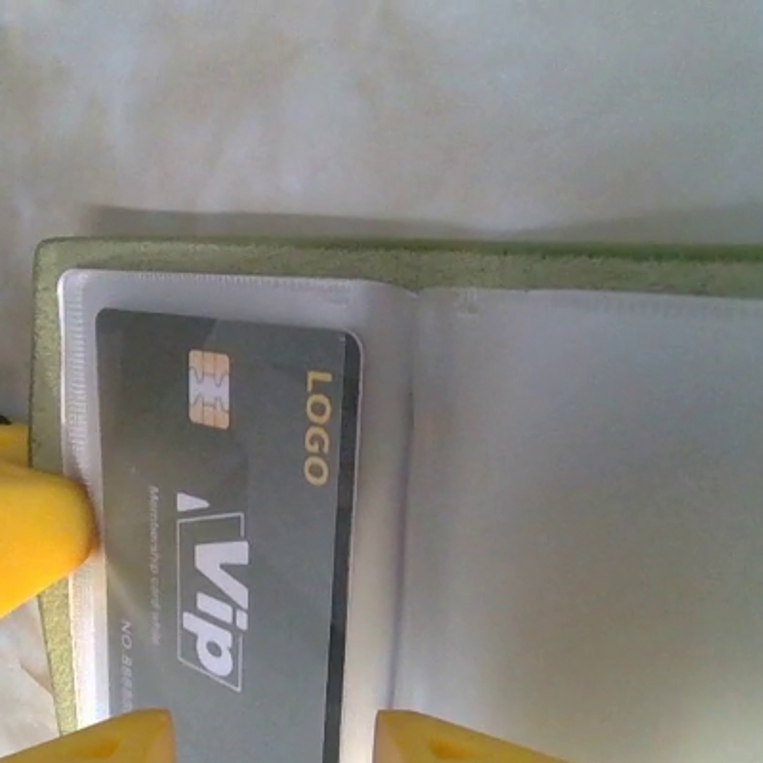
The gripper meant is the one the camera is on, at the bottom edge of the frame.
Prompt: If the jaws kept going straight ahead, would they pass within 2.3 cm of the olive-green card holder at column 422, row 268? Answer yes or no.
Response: No.

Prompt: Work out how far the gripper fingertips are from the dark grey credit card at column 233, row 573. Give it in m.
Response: 0.031 m.

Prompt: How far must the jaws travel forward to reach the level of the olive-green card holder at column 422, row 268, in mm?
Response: 33 mm.

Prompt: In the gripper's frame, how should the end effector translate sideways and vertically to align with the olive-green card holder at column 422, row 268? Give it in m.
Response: 0.020 m to the right, then 0.053 m up.

